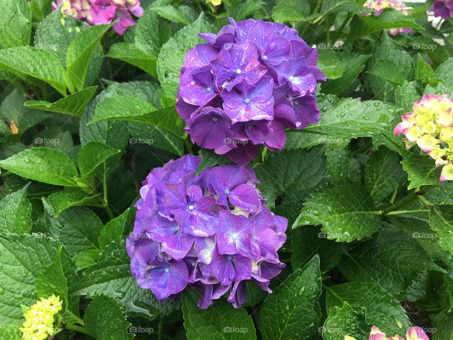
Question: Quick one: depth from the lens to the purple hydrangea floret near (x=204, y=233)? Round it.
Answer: 58 cm

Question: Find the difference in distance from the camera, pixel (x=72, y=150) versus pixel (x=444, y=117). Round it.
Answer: 23 cm

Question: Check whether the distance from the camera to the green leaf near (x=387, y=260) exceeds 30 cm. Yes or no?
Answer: Yes

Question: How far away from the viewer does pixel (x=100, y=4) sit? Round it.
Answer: 89 cm

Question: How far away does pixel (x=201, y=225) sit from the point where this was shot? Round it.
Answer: 58 cm

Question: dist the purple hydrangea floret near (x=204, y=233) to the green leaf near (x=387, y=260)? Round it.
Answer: 23 cm

